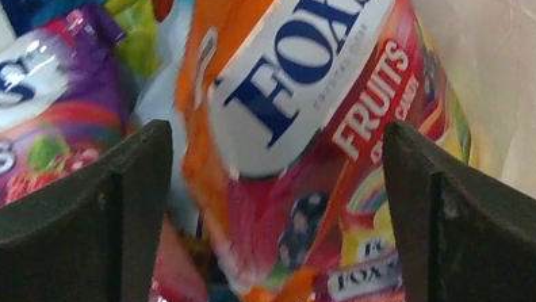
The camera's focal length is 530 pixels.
<question>how far is the hand from the orange packet near (286,44) at the finger tips
In millimeters, please. Format: JSON</question>
<answer>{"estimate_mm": 26}</answer>
